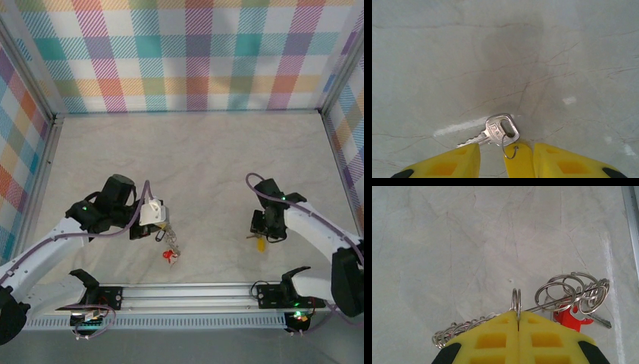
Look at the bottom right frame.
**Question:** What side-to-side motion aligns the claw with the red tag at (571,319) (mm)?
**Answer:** right 63

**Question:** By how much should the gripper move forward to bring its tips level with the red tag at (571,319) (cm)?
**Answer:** 9.3

